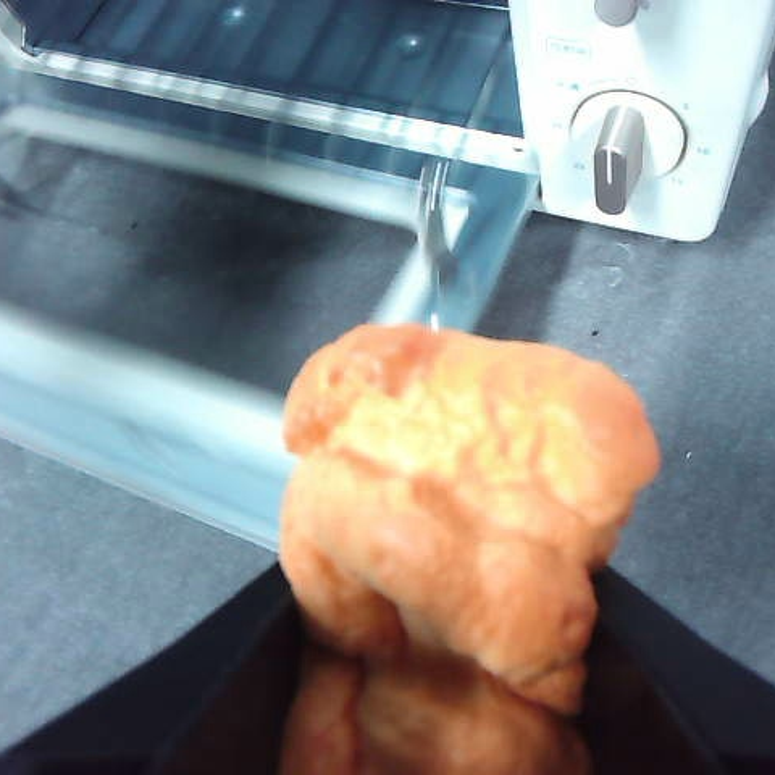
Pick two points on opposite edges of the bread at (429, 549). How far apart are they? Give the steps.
Real size ≈ 4.3 cm
Endpoints: (280, 549), (612, 549)
Size in pixels = 612 - 280 = 332 px
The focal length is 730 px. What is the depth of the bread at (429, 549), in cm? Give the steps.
Distance from the camera = focal length · real size / size in pixels = 730 · 4.3 / 332 = 9.5 cm
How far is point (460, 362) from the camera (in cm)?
9.6
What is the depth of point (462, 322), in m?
0.266
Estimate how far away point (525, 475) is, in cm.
9.0
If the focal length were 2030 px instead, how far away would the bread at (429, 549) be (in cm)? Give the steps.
Distance from the camera = focal length · real size / size in pixels = 2030 · 4.3 / 332 = 26.3 cm
